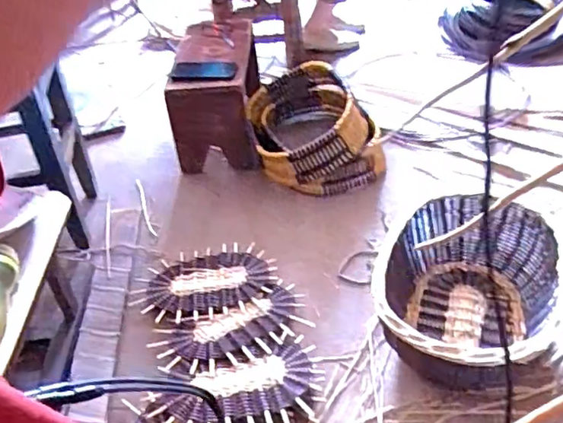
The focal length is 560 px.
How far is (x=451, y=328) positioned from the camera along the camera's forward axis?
3.550ft

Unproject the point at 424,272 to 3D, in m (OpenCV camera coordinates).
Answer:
(0.303, 0.130, 1.195)

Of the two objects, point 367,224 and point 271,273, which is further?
point 367,224

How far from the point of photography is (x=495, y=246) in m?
1.150

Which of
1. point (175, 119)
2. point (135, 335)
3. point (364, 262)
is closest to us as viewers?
point (135, 335)

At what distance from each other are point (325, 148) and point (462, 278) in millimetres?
432

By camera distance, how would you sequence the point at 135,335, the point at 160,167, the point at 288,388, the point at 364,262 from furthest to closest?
1. the point at 160,167
2. the point at 364,262
3. the point at 135,335
4. the point at 288,388

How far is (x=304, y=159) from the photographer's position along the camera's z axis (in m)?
1.344

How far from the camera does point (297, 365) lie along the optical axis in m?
1.017

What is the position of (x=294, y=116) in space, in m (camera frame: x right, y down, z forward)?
(0.041, -0.289, 1.719)

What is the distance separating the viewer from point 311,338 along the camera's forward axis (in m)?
1.073

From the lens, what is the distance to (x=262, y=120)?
1569 millimetres

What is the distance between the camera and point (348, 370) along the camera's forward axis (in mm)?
1031

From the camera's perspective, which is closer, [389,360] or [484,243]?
[389,360]

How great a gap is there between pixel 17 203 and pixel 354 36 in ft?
4.661

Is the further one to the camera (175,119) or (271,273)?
(175,119)

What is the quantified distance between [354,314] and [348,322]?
2.5cm

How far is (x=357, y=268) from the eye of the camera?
1226 mm

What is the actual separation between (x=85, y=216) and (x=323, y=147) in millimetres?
606

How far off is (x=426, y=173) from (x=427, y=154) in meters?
0.070

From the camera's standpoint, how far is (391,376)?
1.018 m

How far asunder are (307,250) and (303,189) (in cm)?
21.8

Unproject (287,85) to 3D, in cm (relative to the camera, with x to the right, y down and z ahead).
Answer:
(1.7, -37.3, 166.6)
